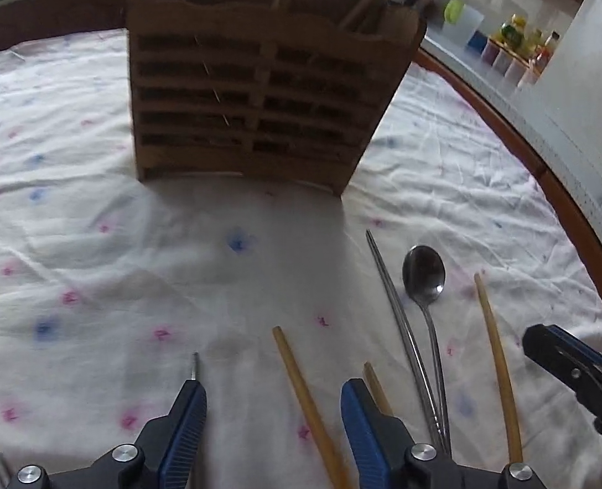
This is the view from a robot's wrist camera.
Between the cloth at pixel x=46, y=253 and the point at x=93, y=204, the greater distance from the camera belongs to the point at x=93, y=204.
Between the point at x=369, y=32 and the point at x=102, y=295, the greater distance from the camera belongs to the point at x=369, y=32.
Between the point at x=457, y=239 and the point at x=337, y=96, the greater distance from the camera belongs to the point at x=457, y=239.
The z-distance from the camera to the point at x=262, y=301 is 16.5 cm.
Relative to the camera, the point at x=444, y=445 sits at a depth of 14.1 cm.
